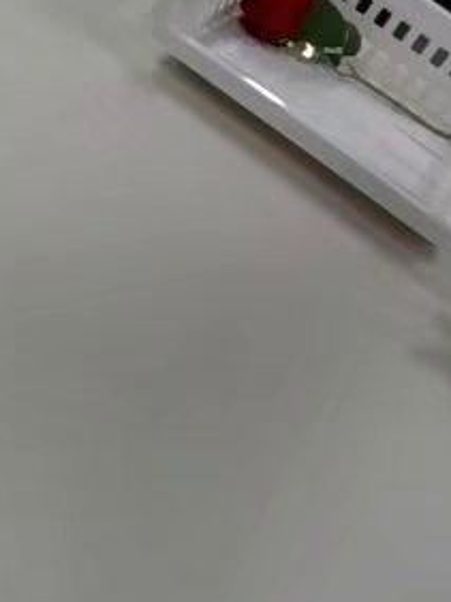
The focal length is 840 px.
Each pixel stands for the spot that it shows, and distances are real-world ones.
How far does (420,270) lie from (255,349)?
22.5cm

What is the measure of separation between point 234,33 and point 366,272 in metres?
0.320

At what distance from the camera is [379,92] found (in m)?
0.910

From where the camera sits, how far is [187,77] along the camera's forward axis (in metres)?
0.751

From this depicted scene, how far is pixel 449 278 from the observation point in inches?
28.94

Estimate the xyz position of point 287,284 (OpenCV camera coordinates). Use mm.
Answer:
(45, -13, 622)

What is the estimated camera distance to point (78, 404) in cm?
46.4

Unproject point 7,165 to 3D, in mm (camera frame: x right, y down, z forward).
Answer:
(-149, -93, 560)

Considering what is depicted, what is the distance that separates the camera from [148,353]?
513mm

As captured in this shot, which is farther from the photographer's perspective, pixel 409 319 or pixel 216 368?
pixel 409 319

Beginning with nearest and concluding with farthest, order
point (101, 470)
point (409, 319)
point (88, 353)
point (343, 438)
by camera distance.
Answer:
point (101, 470) < point (88, 353) < point (343, 438) < point (409, 319)

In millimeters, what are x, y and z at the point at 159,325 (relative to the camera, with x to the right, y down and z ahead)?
(-42, 15, 532)

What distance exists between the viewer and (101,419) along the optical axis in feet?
1.524

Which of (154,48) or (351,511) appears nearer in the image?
(351,511)

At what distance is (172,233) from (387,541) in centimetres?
24.6

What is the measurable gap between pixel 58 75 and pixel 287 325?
0.274 metres

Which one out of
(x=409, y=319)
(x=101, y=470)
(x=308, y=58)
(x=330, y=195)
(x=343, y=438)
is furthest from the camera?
(x=308, y=58)

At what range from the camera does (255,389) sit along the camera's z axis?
536mm

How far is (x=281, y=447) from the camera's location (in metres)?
0.516

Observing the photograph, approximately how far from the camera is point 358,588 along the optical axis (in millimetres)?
477

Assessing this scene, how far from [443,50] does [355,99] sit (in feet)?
0.372

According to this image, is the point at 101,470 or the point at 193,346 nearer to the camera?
the point at 101,470

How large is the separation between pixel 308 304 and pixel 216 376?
0.399ft
